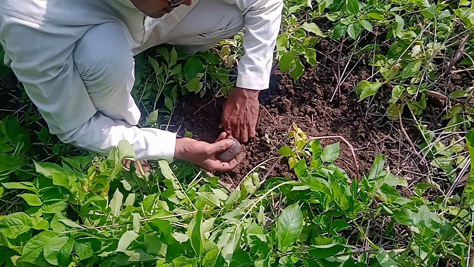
How far is the dried brown branch @ (x=346, y=143) from where the picture was taken? Tell me briefly. -> Close to 1.65 metres.
i need the depth for the cuff of sleeve @ (x=161, y=144)
Tell me briefly. -> 1.49 metres or so.
I want to know how far the green leaf @ (x=289, y=225) is from the camera. Tell me briefly. -> Roughly 1.23 metres.
Is point (x=253, y=73) further back in the scene than point (x=101, y=81)? Yes or no? -> Yes
Quick one: depth of point (x=426, y=144)? Tell me briefly. -> Around 1.67 metres.
From the camera, how far is point (x=193, y=56)? Answer in a sentence. -> That's 1.73 metres.
